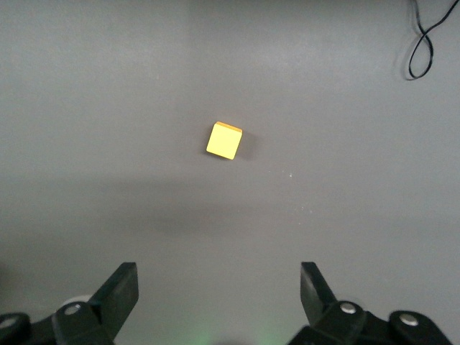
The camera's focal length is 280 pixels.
Edge to edge, how wide is the small yellow cube block seen at (226,136)? In metres, please. Tell me briefly. Answer: I'd estimate 0.051 meters.
